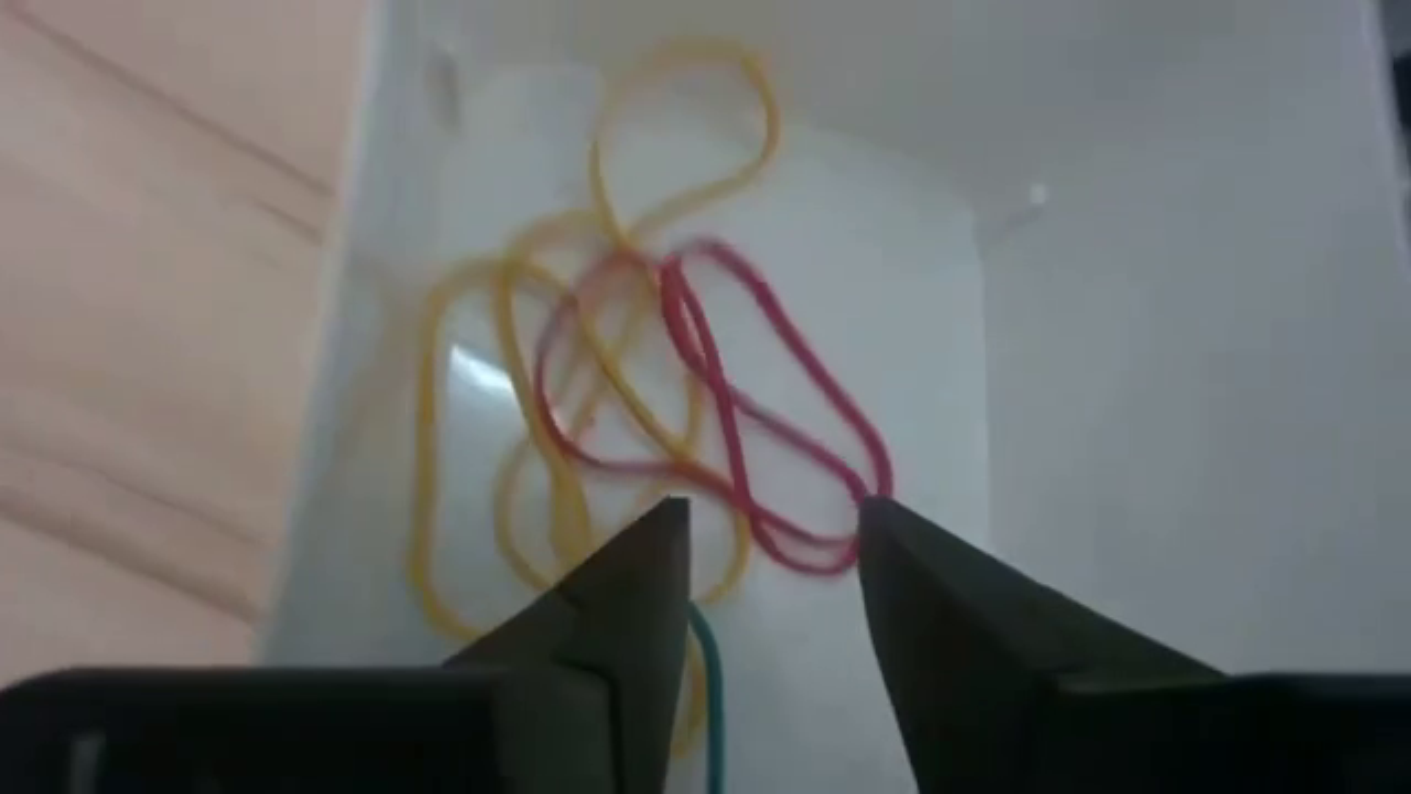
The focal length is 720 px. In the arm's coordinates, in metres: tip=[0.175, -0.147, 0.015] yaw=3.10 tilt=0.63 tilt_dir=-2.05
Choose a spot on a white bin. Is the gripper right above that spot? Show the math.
White bin: at (986, 243)
Spot straight below the gripper: (708, 528)
Offset right in the image ≈ 0.071 m
Offset up in the image ≈ 0.069 m
Image right, in the arm's axes = (cos(yaw), sin(yaw)) = (cos(3.10), sin(3.10)) = (-0.999, 0.042)
Image up, in the arm's axes = (-sin(yaw), cos(yaw)) = (-0.042, -0.999)
Move = offset right × image right + offset up × image up = 0.071 × (-0.999, 0.042) + 0.069 × (-0.042, -0.999) = (-0.074, -0.066) m
Target = tip + move = (0.175, -0.147) + (-0.074, -0.066) = (0.101, -0.213) m
Length of the move = √((-0.074)² + (-0.066)²) = 0.099 m
Lined up (within 0.02 m)? 0.099 ≥ 0.02, so no
